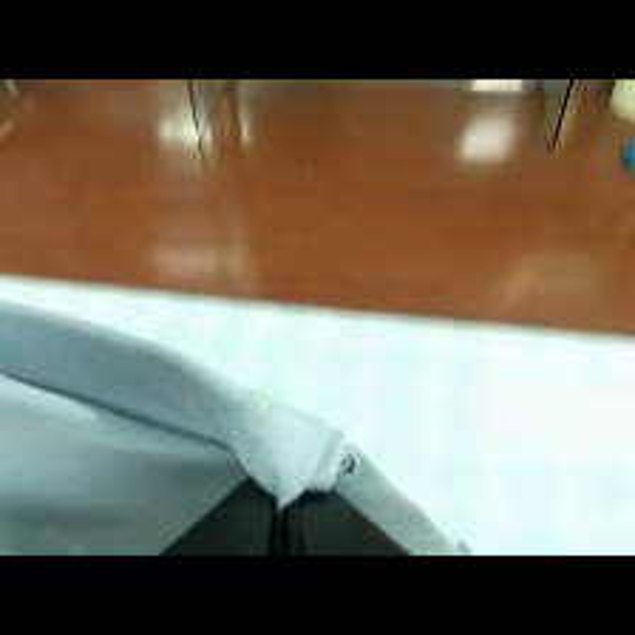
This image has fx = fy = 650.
The spot at (x=211, y=534) is how far from the spot at (x=222, y=514) in cm?
Answer: Somewhere around 1.2 centimetres.
depth of the spot at (x=341, y=537)
Answer in cm.
Answer: 13.9 centimetres.
What is the distance between the camera and the spot at (x=355, y=534) in cm?
Answer: Roughly 14.1 centimetres.
How far is the spot at (x=228, y=520) from where the picture was taken in cm?
Answer: Looks like 14.8 centimetres.
Give me the range from the camera to the spot at (x=222, y=514). Answer in cm.
Answer: Maybe 15.2 centimetres.
Estimate the real-world distance between the spot at (x=228, y=520) and the spot at (x=341, y=537). Answer in cm.
Answer: roughly 2.7 centimetres
Compute the depth of the spot at (x=211, y=534) in camera coordinates. Answer in cm.
Answer: Looks like 14.0 centimetres.
